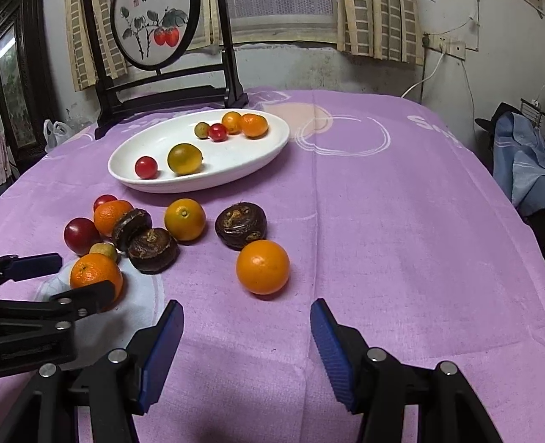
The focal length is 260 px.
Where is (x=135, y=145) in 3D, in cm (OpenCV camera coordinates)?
(-21.9, -12.7, 36.9)

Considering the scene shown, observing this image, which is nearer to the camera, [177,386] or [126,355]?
[126,355]

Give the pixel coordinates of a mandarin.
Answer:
(96,278)

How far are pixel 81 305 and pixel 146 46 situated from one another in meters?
0.582

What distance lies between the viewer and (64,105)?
115.5 centimetres

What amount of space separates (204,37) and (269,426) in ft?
4.058

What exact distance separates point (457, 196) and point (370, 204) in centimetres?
12.6

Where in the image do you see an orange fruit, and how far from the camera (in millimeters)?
(263, 267), 166 millimeters

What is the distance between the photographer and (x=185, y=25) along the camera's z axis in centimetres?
37.3

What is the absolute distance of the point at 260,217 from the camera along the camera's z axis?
21.8cm

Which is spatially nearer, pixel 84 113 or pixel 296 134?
pixel 296 134

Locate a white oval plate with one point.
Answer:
(252, 157)

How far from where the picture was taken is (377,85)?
3.141ft

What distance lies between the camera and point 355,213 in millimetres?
243

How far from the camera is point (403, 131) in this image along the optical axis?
1.244ft

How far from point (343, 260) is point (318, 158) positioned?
0.550 ft

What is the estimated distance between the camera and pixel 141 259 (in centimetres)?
18.8

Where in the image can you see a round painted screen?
(155,17)

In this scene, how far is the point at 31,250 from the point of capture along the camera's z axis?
0.723ft

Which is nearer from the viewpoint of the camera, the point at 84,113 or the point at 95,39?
the point at 95,39

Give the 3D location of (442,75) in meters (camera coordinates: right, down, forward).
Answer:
(0.761, -0.646, 0.830)
